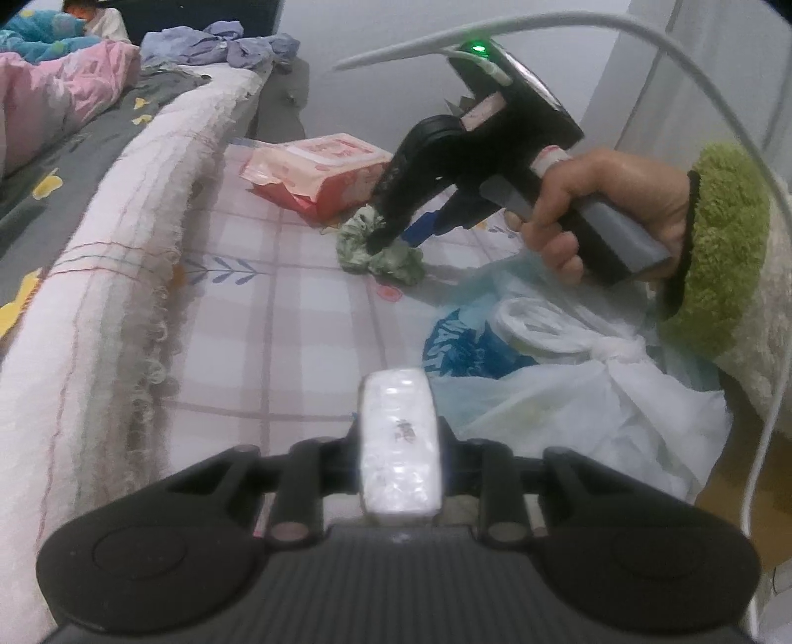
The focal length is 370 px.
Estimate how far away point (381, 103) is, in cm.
156.4
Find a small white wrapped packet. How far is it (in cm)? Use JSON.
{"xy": [400, 446], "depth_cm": 9.4}
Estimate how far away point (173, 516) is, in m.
0.057
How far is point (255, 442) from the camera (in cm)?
18.1
